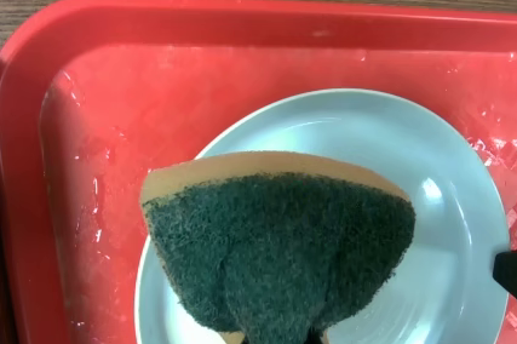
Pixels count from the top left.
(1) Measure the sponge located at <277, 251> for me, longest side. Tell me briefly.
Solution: Somewhere around 2.1 in.
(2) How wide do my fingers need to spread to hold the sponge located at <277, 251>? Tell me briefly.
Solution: Close to 1.4 in.
